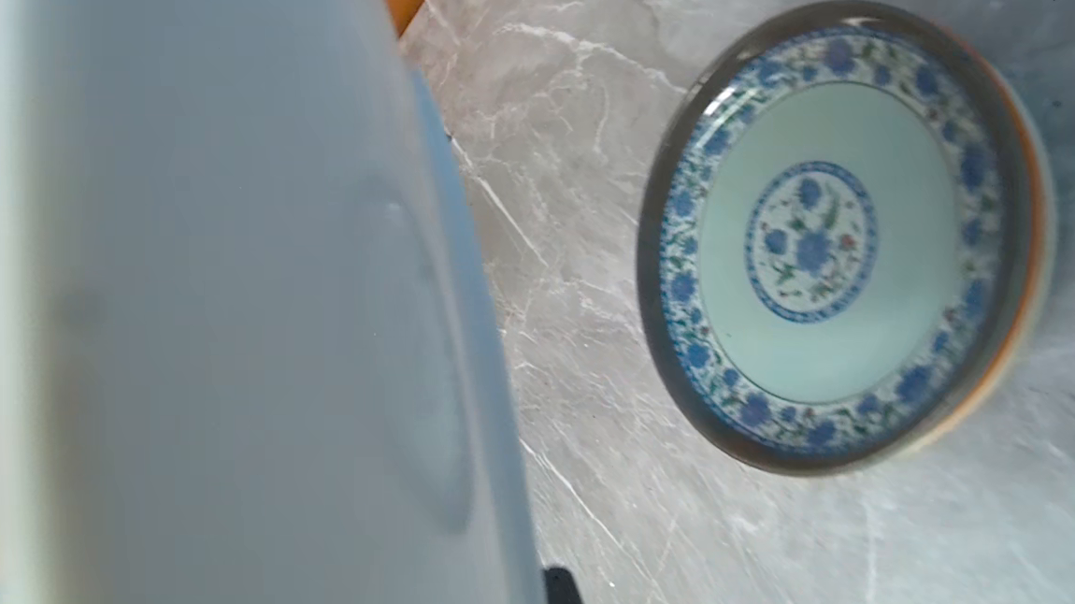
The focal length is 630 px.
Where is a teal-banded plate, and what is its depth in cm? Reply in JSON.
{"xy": [836, 213], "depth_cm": 21.7}
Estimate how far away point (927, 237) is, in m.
0.186
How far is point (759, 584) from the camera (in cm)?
26.4
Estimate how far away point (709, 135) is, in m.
0.270
